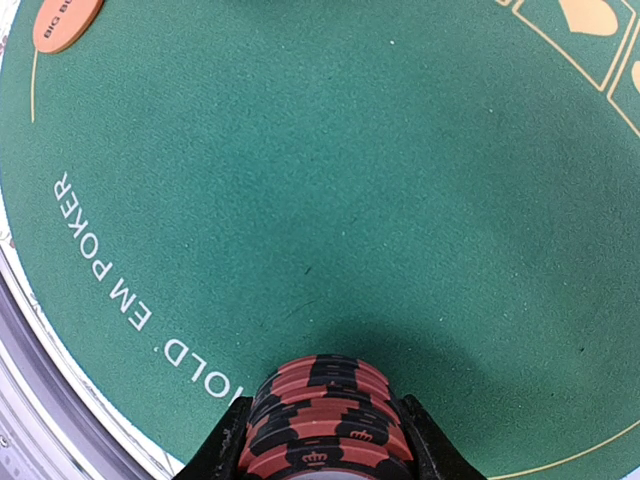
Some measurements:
Q1. How far off is the point at (65, 422) from whoever took this picture? Report lengths in cm. Digits only.
A1. 12.3

Q2. What depth does the camera see the point at (342, 245) at? Report lengths in cm. Digits only.
A2. 9.9

Q3. Estimate how far from the lens the point at (277, 356) is. Report lengths in cm. Digits only.
A3. 10.3

Q4. How far do you reckon the point at (434, 222) is from the point at (218, 331)? Report lengths in cm. Digits only.
A4. 7.6

Q5. please estimate depth for the point at (218, 331)
Report lengths in cm. Digits only.
A5. 10.5

